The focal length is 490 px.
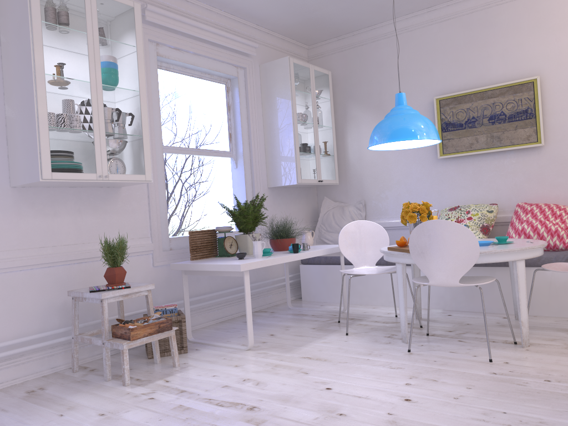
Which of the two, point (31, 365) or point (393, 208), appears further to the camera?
point (393, 208)

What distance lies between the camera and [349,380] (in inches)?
107

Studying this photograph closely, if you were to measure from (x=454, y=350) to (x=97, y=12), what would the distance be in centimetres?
322

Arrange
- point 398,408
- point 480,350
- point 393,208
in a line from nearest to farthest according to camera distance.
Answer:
point 398,408, point 480,350, point 393,208

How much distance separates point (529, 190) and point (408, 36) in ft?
6.65

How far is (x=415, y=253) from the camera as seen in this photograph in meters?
3.13

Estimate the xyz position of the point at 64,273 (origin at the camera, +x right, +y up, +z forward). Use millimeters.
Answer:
(-1523, -422, 3416)

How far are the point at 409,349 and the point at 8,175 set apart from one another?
9.21 feet

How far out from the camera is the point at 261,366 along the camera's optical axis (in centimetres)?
308

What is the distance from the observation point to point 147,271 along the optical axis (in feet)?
13.0

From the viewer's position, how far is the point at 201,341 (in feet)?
12.3

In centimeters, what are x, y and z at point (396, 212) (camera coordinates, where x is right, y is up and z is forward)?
(123, 1, 538)

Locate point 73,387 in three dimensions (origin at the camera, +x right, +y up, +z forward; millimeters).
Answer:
(-1249, -1035, 2918)

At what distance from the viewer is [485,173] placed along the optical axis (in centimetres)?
480

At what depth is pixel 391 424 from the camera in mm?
2131

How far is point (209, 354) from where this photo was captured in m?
3.44

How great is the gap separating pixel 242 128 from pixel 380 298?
218 centimetres

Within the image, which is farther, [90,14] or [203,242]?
[203,242]

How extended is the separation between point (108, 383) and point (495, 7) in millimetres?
4613

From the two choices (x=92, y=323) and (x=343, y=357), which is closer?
(x=343, y=357)

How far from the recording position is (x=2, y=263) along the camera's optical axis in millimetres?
3077

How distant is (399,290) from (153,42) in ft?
9.40

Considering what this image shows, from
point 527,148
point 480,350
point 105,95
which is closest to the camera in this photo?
point 480,350
